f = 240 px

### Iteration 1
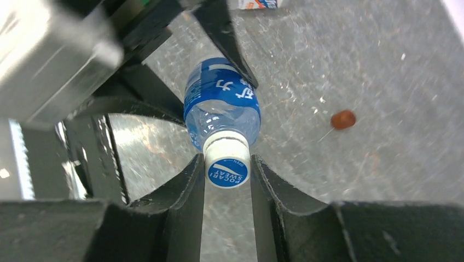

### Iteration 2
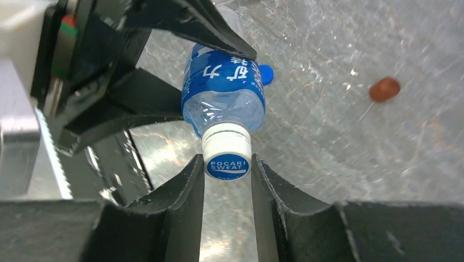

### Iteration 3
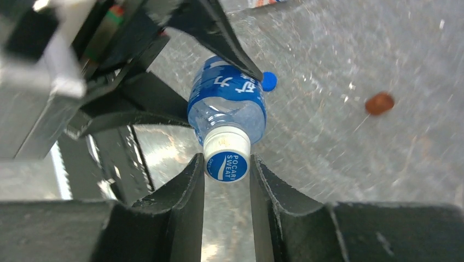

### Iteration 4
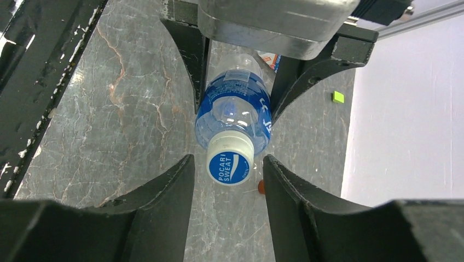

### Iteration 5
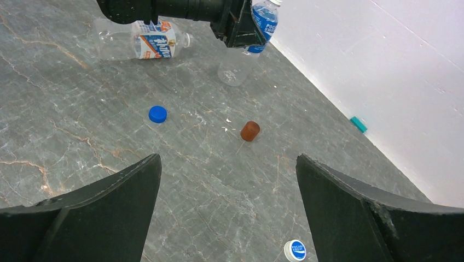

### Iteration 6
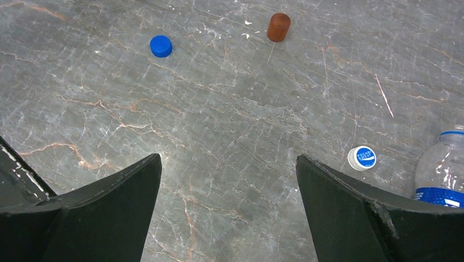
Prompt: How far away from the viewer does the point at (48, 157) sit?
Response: 28.9 centimeters

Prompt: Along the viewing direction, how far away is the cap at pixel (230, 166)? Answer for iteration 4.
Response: 14.3 centimeters

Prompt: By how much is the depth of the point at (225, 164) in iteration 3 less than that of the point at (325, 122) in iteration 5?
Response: 45.8 centimeters

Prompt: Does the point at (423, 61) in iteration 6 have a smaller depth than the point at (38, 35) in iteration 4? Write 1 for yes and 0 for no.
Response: 0

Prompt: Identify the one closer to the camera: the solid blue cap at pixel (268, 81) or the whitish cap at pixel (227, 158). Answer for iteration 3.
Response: the whitish cap

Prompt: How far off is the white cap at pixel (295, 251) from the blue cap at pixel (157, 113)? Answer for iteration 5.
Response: 30.9 centimeters

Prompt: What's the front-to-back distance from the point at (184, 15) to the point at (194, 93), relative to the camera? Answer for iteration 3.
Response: 6.4 centimeters

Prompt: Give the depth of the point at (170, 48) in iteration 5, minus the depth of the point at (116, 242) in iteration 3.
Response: 44.7 centimeters

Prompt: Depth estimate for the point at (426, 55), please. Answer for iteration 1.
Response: 46.6 centimeters

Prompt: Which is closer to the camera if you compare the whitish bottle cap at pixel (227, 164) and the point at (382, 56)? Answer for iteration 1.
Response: the whitish bottle cap at pixel (227, 164)

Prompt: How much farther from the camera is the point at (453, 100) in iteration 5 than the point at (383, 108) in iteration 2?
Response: 16.5 centimeters

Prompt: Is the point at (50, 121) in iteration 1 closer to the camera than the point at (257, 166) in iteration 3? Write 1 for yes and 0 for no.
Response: 1

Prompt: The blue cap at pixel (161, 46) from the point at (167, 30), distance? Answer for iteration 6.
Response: 4.0 centimeters

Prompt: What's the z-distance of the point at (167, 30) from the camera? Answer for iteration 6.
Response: 35.4 centimeters

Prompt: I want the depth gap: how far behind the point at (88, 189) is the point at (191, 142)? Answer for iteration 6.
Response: 21.5 centimeters

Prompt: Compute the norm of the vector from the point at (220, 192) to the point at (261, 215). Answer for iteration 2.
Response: 25.0 centimeters

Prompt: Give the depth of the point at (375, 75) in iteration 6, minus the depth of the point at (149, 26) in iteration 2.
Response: 23.6 centimeters

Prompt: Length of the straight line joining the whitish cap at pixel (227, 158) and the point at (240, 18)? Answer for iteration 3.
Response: 35.3 centimeters

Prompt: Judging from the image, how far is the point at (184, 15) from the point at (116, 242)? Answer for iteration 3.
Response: 11.3 centimeters

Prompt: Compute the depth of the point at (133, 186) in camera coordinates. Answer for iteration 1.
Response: 34.9 centimeters

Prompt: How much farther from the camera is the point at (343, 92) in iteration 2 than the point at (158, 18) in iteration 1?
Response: 23.0 centimeters

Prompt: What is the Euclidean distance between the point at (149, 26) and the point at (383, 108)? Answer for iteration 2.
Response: 35.1 centimeters

